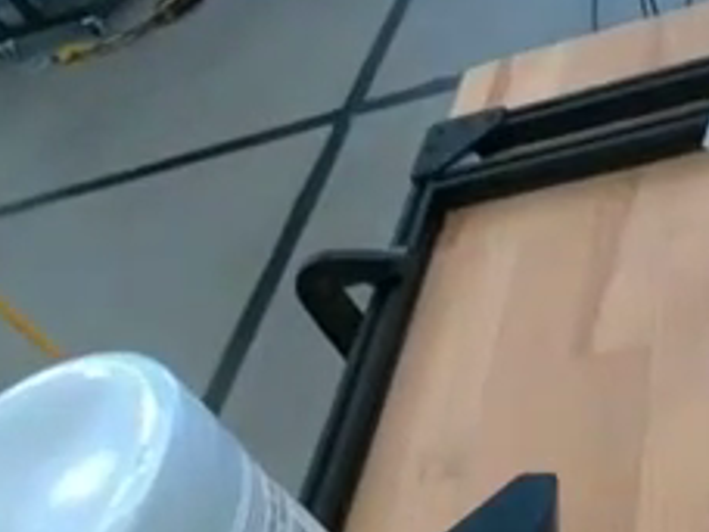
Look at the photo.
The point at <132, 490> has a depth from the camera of 26.1 centimetres.
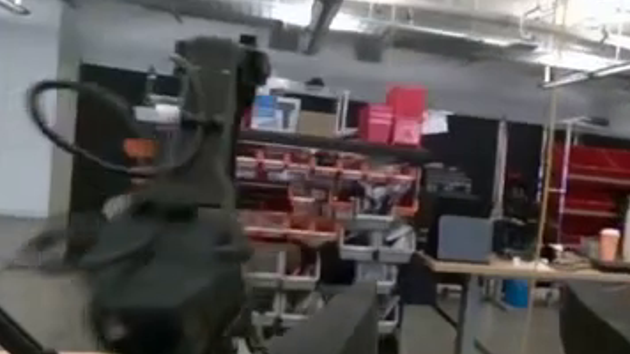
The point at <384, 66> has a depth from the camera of 497.0 centimetres.
